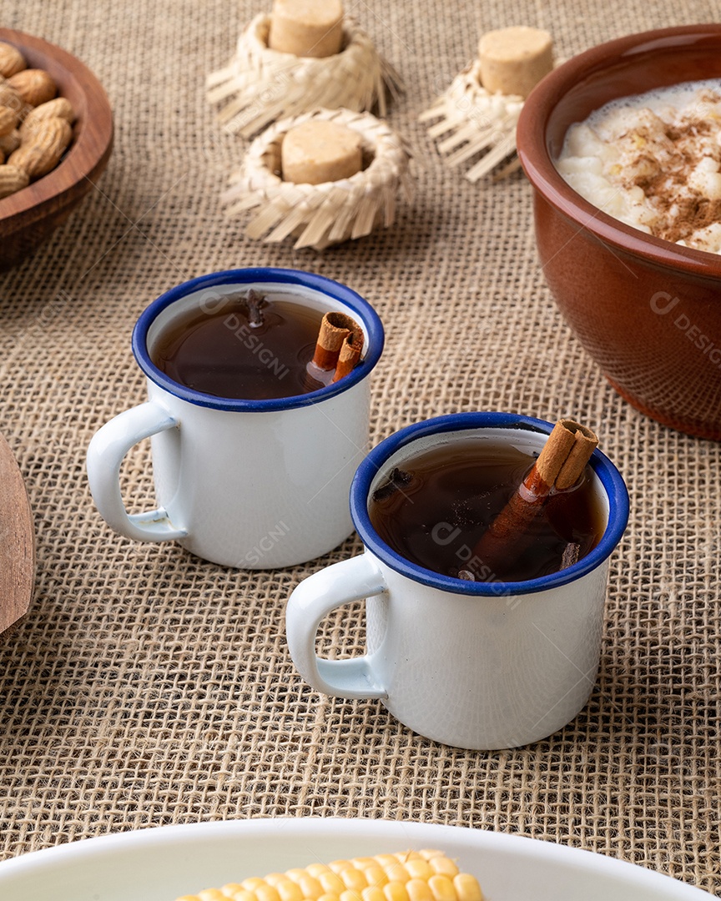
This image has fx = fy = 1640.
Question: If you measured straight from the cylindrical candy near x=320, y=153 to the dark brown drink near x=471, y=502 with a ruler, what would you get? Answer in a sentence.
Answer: The straight-line distance between the cylindrical candy near x=320, y=153 and the dark brown drink near x=471, y=502 is 9.4 in.

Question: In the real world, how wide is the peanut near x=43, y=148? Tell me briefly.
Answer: The width of the peanut near x=43, y=148 is 0.6 in.

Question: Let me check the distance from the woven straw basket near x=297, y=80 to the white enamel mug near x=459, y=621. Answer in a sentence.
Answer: Measured point to point, the woven straw basket near x=297, y=80 and the white enamel mug near x=459, y=621 are 14.1 in apart.

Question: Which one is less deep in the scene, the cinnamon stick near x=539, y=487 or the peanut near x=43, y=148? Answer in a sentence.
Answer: Of the cinnamon stick near x=539, y=487 and the peanut near x=43, y=148, the shallower in depth is the cinnamon stick.

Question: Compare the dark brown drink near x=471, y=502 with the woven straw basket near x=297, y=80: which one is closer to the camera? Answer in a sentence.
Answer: Out of the dark brown drink near x=471, y=502 and the woven straw basket near x=297, y=80, closest to the camera is the dark brown drink.

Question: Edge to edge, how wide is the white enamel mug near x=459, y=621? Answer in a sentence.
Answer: Edge to edge, the white enamel mug near x=459, y=621 spans 3.5 in.

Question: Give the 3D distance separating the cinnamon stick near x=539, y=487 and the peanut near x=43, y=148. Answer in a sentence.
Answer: Taking depth into account, the cinnamon stick near x=539, y=487 and the peanut near x=43, y=148 are 11.2 in apart.

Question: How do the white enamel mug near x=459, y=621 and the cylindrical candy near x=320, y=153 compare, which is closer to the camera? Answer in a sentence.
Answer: Comparing how far the white enamel mug near x=459, y=621 and the cylindrical candy near x=320, y=153 are from the camera, the nearer is the white enamel mug.

